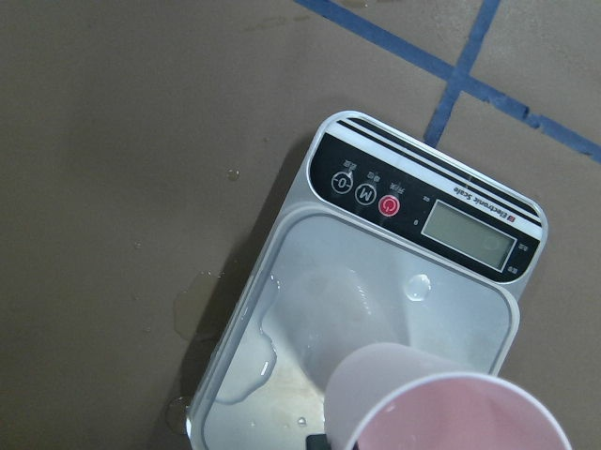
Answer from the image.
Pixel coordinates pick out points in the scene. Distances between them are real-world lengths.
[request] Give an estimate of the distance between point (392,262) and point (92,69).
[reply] About 19.0 centimeters, straight-line.
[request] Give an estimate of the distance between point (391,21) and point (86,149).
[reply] About 18.4 centimeters, straight-line.
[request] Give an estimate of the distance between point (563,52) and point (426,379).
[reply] About 21.8 centimeters, straight-line.
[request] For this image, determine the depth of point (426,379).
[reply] Its depth is about 17.7 centimeters.
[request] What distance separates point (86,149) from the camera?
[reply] 23.6 centimeters.
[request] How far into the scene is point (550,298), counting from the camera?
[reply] I'd estimate 27.6 centimeters.
